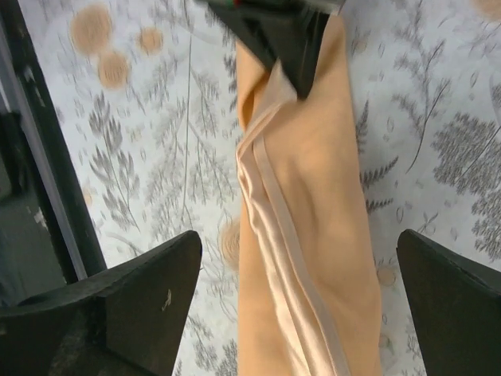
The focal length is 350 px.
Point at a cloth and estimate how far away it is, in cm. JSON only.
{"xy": [310, 295], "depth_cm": 18.7}
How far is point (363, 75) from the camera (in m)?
0.233
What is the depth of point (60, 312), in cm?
6.4
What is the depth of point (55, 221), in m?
0.282
